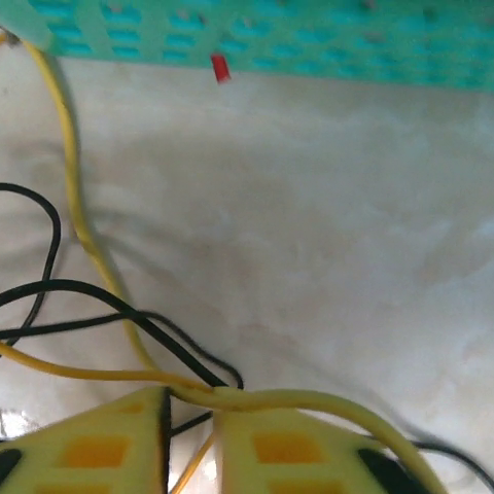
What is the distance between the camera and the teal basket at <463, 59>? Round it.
approximately 8 cm
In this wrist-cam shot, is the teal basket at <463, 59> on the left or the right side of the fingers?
right
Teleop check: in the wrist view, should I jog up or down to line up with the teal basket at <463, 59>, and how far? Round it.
7 cm up
